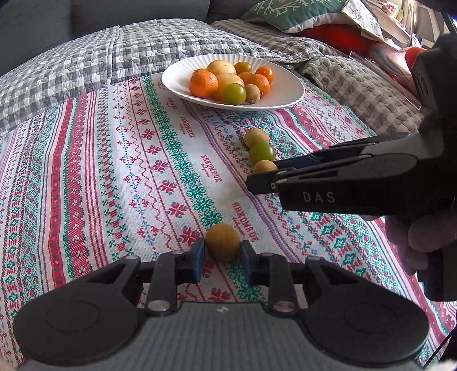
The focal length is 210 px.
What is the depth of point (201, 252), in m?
0.130
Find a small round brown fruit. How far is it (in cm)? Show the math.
Pixel: (223, 242)
Edges: (218, 223), (228, 261)
Apparent size = sqrt((228 - 218)^2 + (261 - 223)^2) = 39 px
True size ≈ 2.9 cm
Distance = focal length * true size / apparent size = 210 * 2.9 / 39 = 15.6 cm
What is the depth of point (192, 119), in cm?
25.8
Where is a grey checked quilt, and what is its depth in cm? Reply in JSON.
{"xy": [86, 71], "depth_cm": 27.8}
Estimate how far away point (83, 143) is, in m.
0.223
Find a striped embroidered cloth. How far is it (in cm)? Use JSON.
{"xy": [114, 171], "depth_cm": 19.8}
